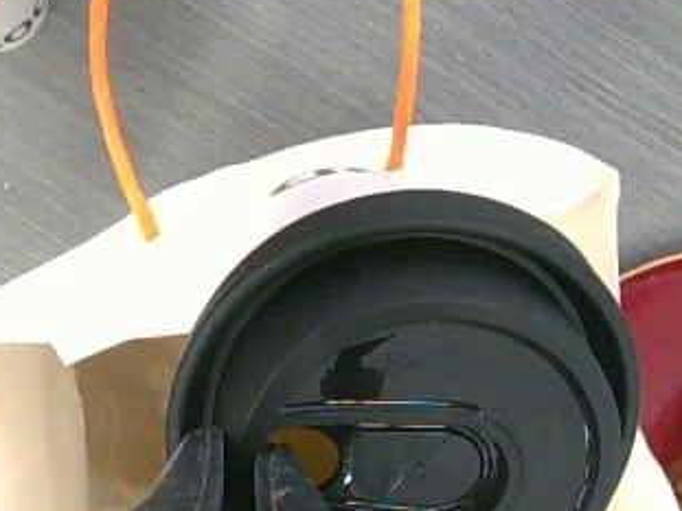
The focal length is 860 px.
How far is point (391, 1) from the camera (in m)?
0.482
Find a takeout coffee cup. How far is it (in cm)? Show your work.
Pixel: (422, 343)
Endpoints: (173, 383), (638, 397)
Size in the image = √((638 - 173)² + (397 - 383)²) = 465 px
Actual size ≈ 7.9 cm
Depth = focal length · actual size / size in the image = 860 · 7.9 / 465 = 14.6 cm
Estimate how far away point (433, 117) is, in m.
0.487
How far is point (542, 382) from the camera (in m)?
0.135
